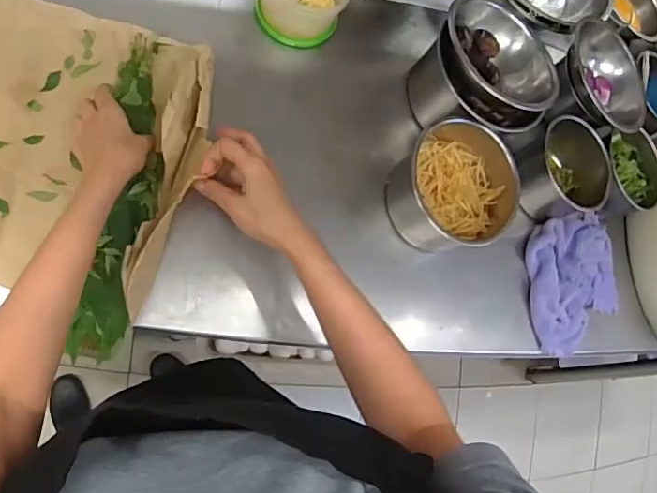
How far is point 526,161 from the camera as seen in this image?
2.291 feet

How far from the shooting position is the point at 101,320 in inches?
20.33

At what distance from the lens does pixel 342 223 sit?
0.72 metres

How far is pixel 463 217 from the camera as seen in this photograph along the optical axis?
644 millimetres

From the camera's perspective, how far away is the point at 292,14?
0.64m

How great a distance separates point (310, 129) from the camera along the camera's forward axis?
2.273ft

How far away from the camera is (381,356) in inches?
19.11

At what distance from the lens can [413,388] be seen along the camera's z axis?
478mm

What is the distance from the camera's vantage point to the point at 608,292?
2.478 ft
